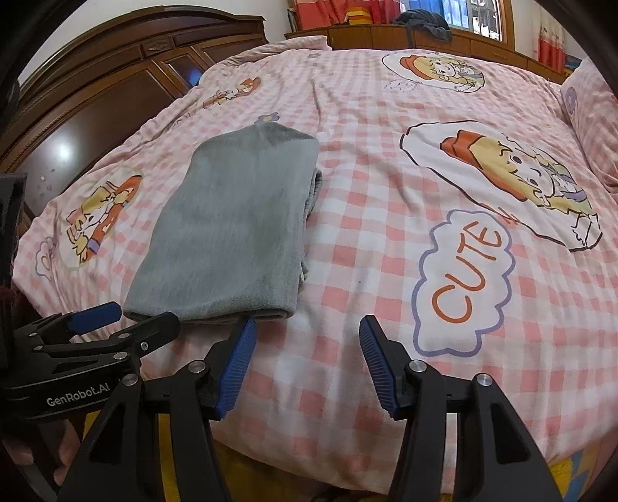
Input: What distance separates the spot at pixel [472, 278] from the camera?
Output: 5.5 inches from the camera.
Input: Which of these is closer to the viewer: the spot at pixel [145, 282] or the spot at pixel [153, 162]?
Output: The spot at pixel [145, 282].
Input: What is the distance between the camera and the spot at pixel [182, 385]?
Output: About 2.5 inches from the camera.
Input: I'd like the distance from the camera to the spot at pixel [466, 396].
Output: Around 2.4 inches.
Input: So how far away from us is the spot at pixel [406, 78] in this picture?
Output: Somewhere near 19.6 inches.
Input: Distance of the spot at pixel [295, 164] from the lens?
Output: I'd estimate 7.5 inches.
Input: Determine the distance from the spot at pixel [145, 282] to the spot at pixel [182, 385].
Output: About 4.9 inches apart.
